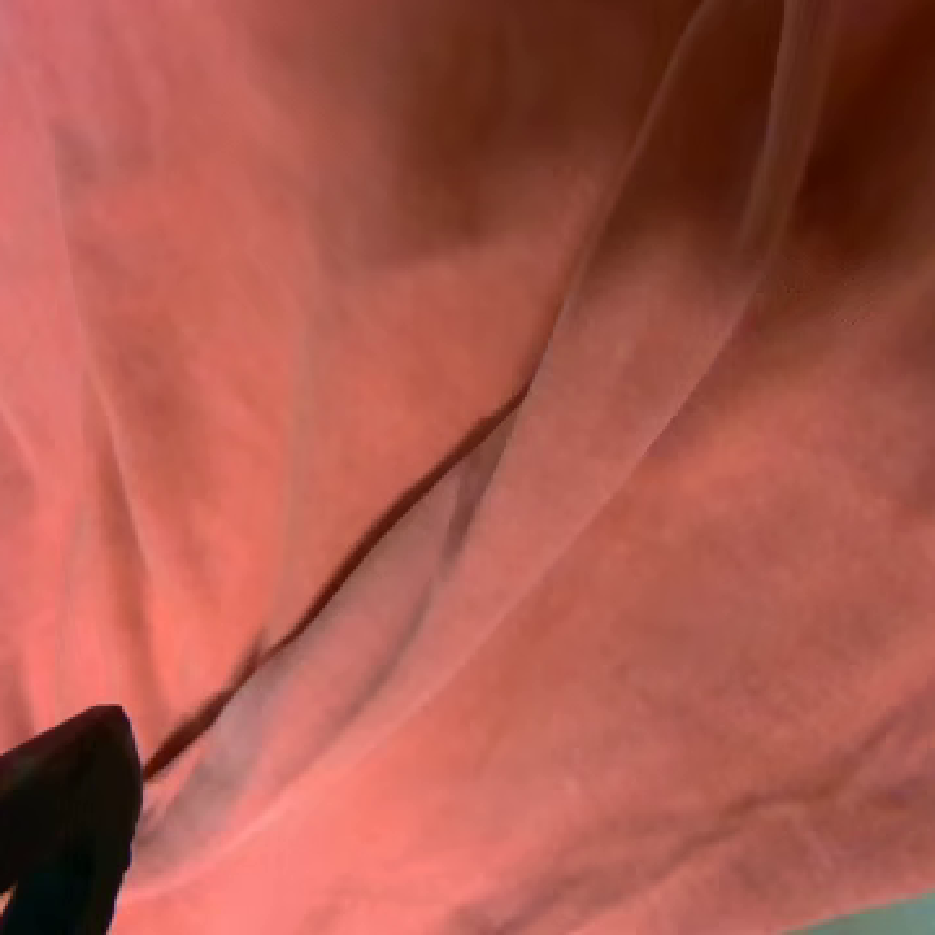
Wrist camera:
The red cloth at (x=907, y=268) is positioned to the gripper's right.
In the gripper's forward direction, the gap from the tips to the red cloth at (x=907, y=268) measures 4.5 cm.
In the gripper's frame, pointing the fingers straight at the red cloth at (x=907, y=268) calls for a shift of 5.0 cm to the right and 4.7 cm up.
